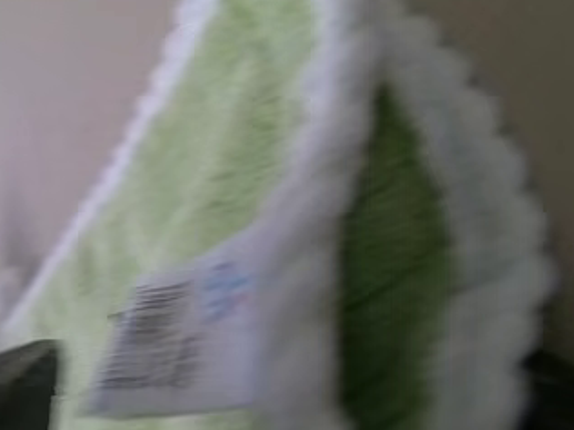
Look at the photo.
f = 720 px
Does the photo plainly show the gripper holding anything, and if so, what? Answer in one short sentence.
No, the photo doesn't plainly show the gripper holding anything, as only blurry dark shapes are visible at the lower edges.
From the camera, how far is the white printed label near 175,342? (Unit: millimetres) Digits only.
99
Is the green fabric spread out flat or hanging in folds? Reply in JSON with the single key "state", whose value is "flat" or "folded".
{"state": "folded"}
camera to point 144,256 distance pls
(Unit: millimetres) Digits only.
156
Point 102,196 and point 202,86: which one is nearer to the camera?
point 202,86
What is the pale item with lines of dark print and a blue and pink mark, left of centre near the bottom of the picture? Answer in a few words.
A white printed label
